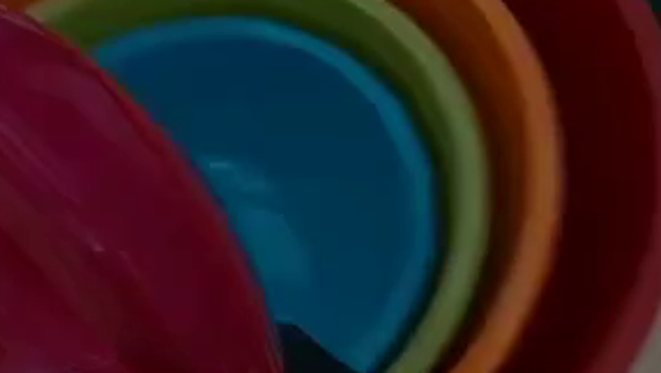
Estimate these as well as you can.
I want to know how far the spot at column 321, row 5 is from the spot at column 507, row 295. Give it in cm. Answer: 12.8
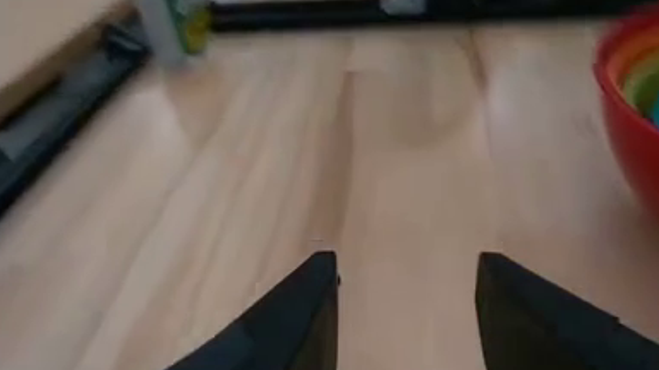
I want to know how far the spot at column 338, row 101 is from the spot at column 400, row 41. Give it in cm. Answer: 15.2
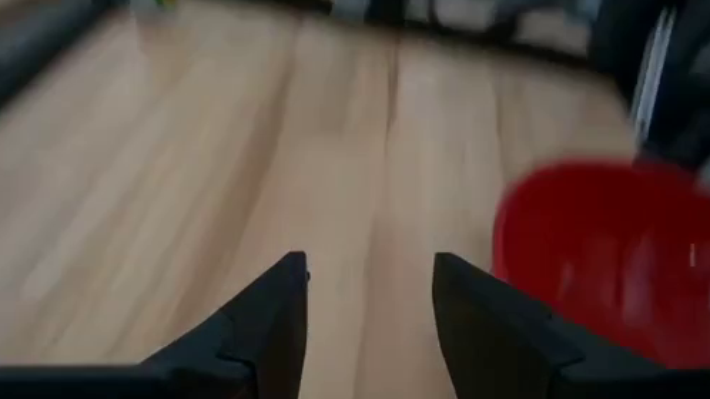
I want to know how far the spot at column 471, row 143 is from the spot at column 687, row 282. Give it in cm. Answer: 24.6
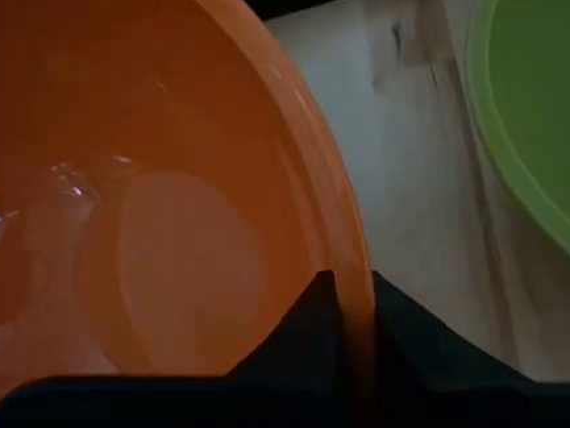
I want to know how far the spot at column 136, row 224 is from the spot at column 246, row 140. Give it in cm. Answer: 5.2
